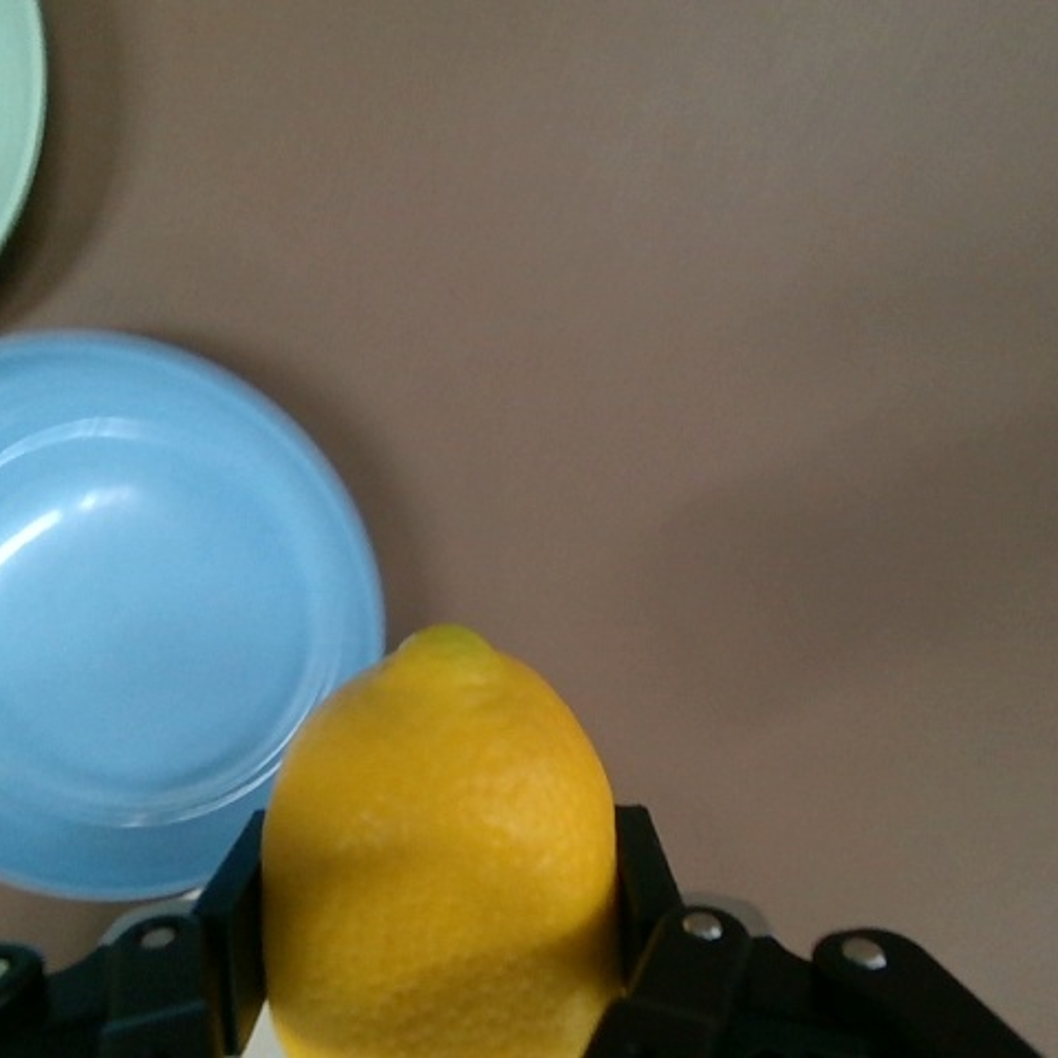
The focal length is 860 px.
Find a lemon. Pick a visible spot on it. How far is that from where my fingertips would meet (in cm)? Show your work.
Where the fingertips would meet: pixel (449, 843), depth ≈ 16.4 cm
Lemon: pixel (439, 847), depth ≈ 12.0 cm
Ahead = object depth - fingertip depth = 12.0 - 16.4 = -4.4 cm
Right of the fingertips ≈ 0.1 cm
Down from the fingertips ≈ -1.5 cm
Distance = sqrt(ahead^2 + right^2 + down^2) = sqrt((-4.4)^2 + 0.1^2 + (-1.5)^2) = 4.6 cm
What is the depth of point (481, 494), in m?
0.31
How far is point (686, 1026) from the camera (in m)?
0.09
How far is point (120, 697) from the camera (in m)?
0.31
